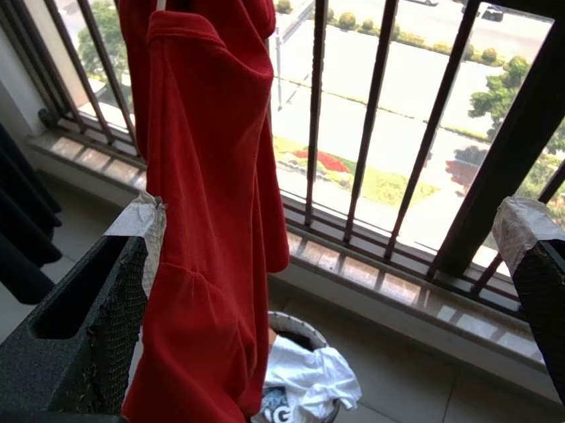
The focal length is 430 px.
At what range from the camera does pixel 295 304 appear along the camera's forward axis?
1.50m

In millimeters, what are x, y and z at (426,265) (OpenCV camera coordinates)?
(410, 154, 1216)

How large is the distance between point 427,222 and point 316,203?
1.082ft

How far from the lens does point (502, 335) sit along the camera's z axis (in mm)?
1137

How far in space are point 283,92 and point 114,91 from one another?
615mm

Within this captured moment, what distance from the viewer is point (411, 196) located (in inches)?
41.13

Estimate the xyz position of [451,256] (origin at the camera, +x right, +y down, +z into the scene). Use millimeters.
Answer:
(450, 119, 1137)

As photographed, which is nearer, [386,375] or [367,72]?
[367,72]

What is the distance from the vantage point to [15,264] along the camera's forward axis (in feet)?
2.76

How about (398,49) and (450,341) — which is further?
(450,341)

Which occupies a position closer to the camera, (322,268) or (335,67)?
(335,67)

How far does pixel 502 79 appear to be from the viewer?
30.16 inches

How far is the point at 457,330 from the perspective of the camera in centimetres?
116.0

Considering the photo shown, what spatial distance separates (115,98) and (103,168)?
12.17 inches

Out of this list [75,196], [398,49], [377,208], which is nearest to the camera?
[398,49]

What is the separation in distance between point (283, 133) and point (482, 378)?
3.184ft

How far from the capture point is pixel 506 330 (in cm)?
114.4

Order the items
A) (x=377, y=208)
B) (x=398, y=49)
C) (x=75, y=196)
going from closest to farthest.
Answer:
(x=398, y=49)
(x=377, y=208)
(x=75, y=196)

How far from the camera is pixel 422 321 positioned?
125.3cm

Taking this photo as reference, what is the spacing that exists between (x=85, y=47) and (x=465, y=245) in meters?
1.22

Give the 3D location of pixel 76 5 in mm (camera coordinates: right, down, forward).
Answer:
(-562, -561, 1207)

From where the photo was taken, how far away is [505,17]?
26.78 inches

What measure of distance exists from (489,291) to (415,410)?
0.44 meters
